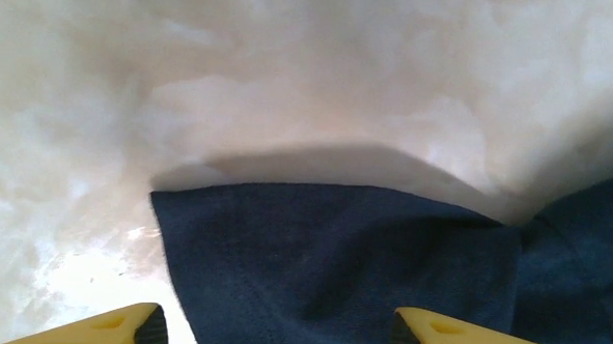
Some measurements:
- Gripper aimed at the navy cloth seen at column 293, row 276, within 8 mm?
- no
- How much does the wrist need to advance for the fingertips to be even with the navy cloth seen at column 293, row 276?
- approximately 0.038 m
